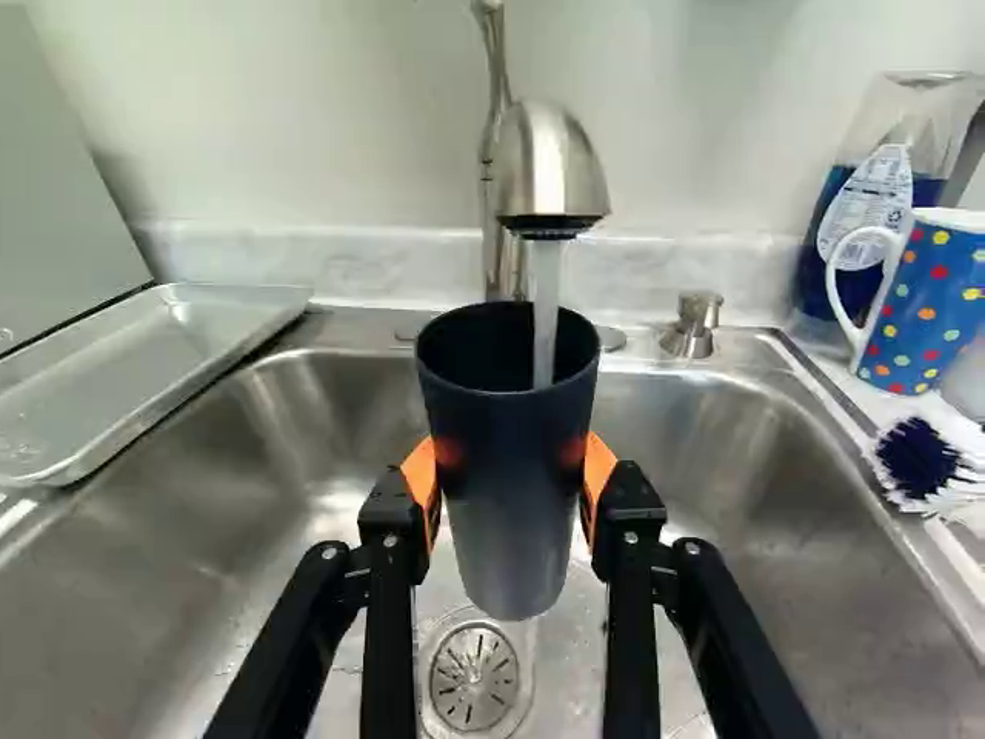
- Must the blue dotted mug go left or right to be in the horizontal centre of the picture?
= left
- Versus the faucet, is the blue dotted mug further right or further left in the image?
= right
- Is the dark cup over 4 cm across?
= yes
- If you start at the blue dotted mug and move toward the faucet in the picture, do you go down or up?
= up
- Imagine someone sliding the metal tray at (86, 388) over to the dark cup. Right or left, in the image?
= right
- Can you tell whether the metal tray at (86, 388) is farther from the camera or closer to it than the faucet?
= farther
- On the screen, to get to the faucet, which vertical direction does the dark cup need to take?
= up
